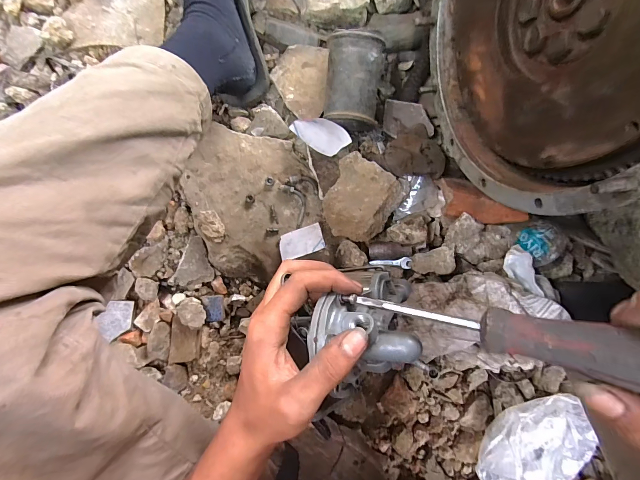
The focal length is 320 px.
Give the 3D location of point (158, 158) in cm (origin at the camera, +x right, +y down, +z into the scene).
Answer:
(-14.9, -7.5, 29.7)

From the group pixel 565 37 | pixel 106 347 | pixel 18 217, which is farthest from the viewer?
pixel 565 37

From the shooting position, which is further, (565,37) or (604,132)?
(565,37)

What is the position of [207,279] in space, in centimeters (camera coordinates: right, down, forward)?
(-17.5, 6.2, 50.4)

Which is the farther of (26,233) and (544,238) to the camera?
(544,238)

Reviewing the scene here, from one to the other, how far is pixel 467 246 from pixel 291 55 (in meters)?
0.399

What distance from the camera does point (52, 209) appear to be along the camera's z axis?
0.210 metres

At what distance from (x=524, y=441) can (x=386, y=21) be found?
655 mm

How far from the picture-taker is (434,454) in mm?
518

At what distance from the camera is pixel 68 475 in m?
0.195

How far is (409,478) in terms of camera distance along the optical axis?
51.5cm

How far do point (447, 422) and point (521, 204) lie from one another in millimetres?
397

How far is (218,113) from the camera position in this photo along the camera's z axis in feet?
1.642

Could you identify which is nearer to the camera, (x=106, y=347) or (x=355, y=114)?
(x=106, y=347)

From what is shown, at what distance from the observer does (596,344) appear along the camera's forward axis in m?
0.155

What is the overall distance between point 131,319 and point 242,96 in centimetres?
38.3

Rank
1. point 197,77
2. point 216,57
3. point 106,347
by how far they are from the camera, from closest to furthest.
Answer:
point 106,347 → point 197,77 → point 216,57

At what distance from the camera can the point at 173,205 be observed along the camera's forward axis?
499mm

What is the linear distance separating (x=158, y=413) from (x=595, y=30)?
0.446 meters

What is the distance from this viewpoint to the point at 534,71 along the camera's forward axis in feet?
1.022

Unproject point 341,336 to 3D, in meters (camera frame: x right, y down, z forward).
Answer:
(0.014, 0.061, 0.203)

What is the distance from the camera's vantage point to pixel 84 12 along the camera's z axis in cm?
49.5

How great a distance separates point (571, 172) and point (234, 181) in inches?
16.07
